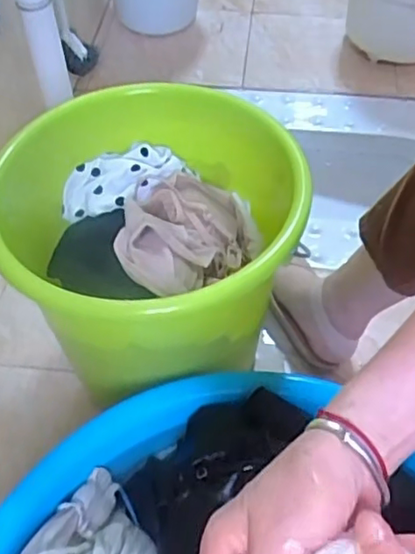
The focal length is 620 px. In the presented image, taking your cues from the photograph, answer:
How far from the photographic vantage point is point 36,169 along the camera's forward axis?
0.705 m

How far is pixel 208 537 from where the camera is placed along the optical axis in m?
0.318

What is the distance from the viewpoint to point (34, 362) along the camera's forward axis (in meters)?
0.821

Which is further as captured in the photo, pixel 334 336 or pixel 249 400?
pixel 334 336

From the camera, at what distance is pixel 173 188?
697 millimetres

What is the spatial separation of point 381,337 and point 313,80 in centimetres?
60.3

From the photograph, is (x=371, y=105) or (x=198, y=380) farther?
(x=371, y=105)

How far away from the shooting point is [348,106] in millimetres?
1154

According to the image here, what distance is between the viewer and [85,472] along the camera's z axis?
1.943ft

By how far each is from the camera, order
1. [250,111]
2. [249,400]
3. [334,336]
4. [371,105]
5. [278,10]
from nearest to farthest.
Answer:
1. [249,400]
2. [250,111]
3. [334,336]
4. [371,105]
5. [278,10]

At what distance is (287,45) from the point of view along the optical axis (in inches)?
49.64

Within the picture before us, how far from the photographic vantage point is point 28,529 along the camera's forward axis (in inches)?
22.13

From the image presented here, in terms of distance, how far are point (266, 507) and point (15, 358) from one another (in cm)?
59.2

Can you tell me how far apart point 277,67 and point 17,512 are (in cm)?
95.8

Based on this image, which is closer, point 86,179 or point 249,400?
point 249,400

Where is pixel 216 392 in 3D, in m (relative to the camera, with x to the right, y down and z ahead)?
(0.009, 0.113, 0.617)

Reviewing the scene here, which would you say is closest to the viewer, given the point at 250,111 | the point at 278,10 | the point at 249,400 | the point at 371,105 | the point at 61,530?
the point at 61,530

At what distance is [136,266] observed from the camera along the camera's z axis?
588 millimetres

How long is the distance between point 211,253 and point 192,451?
203 mm

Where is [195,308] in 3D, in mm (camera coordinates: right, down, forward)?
(-10, 27, 531)

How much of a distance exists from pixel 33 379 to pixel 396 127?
29.98 inches

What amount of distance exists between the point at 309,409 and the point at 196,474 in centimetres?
12.5

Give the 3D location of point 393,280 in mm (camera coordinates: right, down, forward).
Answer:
(196, 3, 648)
